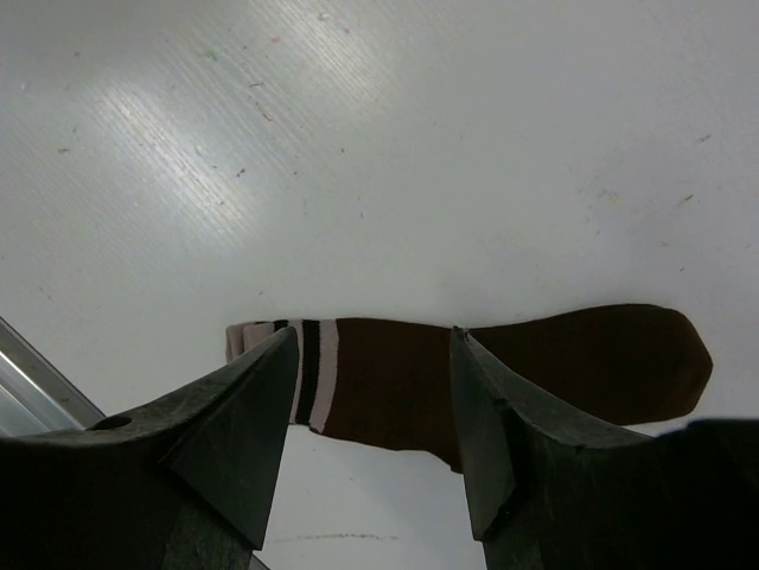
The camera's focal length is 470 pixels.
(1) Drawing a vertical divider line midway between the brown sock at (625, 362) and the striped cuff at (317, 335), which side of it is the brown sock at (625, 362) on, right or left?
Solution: right
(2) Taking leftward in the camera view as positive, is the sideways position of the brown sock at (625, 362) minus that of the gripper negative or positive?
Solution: negative
